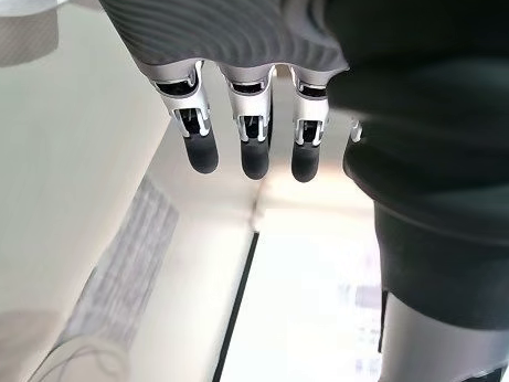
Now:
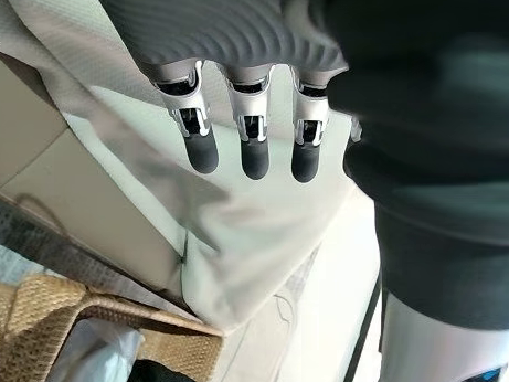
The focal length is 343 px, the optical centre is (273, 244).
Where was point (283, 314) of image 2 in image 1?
[106, 366]
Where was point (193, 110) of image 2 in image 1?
on the gripper
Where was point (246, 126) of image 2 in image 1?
on the gripper
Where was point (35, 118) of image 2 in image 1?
out of view
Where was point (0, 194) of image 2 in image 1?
out of view
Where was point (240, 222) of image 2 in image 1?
out of view
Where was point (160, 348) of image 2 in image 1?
out of view
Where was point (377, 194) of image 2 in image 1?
on the gripper
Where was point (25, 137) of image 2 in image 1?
out of view
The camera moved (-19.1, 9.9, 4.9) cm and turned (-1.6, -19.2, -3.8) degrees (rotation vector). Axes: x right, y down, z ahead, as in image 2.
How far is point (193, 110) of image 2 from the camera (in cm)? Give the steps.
In image 1: it moves with the camera, so can't triangulate
Depth by eye ≈ 13.8 cm
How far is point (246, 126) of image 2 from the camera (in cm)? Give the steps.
In image 1: it moves with the camera, so can't triangulate
Depth by eye ≈ 15.4 cm
